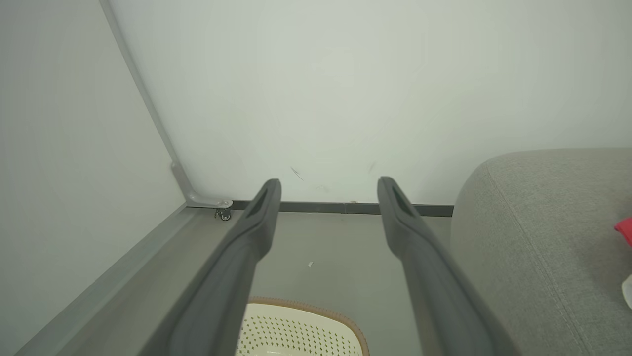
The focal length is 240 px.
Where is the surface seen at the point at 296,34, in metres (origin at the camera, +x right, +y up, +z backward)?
(-0.049, 0.357, -0.610)

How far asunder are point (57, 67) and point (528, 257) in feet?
3.367

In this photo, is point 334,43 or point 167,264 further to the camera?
point 167,264

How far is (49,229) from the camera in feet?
1.882

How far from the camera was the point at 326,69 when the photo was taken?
0.639m

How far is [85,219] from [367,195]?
836mm

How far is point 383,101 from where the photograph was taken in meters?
0.644

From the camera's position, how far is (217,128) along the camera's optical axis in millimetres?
829

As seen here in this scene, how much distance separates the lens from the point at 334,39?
1.953 ft

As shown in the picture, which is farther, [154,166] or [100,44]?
[154,166]

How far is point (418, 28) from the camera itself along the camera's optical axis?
538 mm

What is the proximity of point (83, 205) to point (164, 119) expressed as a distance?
371mm

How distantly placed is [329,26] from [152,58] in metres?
0.572

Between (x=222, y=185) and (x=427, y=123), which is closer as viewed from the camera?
(x=427, y=123)

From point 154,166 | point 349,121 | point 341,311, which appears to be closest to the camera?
point 341,311

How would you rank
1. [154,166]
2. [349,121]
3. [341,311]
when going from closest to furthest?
1. [341,311]
2. [349,121]
3. [154,166]

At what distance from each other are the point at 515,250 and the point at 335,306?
0.426 m

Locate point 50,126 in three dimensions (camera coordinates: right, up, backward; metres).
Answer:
(-0.667, 0.124, -0.576)

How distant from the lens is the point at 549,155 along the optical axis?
0.388m

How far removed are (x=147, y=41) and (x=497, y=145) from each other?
1.046 meters

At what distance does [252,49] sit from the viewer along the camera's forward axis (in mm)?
656

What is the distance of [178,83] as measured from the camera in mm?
773

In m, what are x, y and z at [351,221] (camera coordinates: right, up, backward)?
(0.124, -0.156, -0.843)
